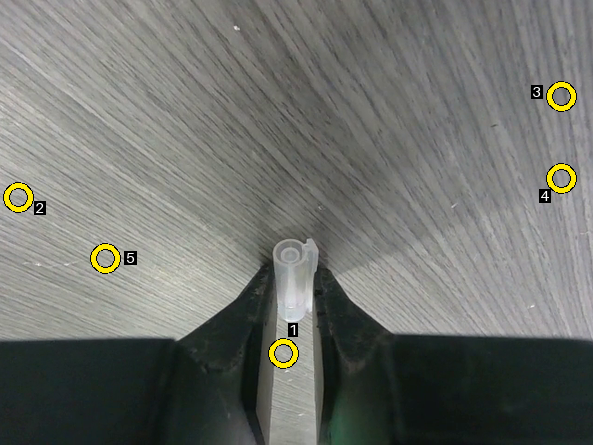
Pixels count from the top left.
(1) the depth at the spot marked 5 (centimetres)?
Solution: 14 centimeters.
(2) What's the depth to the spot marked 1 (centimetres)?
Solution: That's 21 centimeters.
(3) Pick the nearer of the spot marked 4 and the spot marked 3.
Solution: The spot marked 3 sits closer.
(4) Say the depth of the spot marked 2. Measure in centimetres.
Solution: I'd say 11 centimeters.
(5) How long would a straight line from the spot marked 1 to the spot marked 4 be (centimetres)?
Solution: I get 15 centimeters.
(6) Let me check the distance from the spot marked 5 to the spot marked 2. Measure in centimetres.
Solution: The distance is about 3 centimeters.
